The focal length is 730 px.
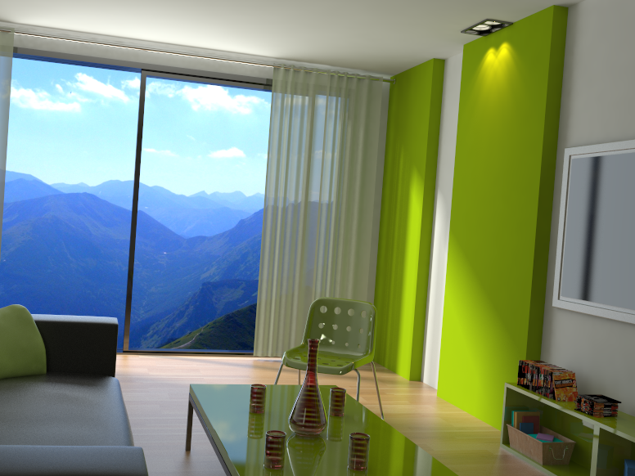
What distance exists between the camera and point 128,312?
6176mm

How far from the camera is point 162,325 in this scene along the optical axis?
486 inches

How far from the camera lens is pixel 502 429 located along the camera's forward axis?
169 inches

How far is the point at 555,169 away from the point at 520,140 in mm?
321

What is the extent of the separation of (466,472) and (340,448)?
1.19 m

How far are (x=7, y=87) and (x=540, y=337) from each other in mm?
4373

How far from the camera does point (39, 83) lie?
37.7 feet

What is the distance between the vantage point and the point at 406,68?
6347 mm

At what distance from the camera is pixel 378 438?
10.0ft

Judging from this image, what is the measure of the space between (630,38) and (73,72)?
32.1 ft

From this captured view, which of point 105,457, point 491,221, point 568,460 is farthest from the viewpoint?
point 491,221

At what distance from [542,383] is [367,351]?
1.05 meters

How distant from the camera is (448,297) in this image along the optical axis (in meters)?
5.40

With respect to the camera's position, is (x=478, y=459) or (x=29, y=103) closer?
(x=478, y=459)

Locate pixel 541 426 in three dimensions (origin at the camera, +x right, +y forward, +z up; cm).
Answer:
(130, 427, -110)

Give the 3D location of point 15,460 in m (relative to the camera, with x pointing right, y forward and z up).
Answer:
(-0.70, 1.66, -0.51)

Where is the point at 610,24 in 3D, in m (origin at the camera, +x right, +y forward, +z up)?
(1.61, 4.04, 1.18)

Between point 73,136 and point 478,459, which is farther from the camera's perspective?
point 73,136

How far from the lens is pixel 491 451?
13.7 feet

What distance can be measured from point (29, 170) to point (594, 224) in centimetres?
971

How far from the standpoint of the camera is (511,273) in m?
4.63

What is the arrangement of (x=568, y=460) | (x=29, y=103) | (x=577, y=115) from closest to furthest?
1. (x=568, y=460)
2. (x=577, y=115)
3. (x=29, y=103)

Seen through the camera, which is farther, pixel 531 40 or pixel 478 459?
pixel 531 40
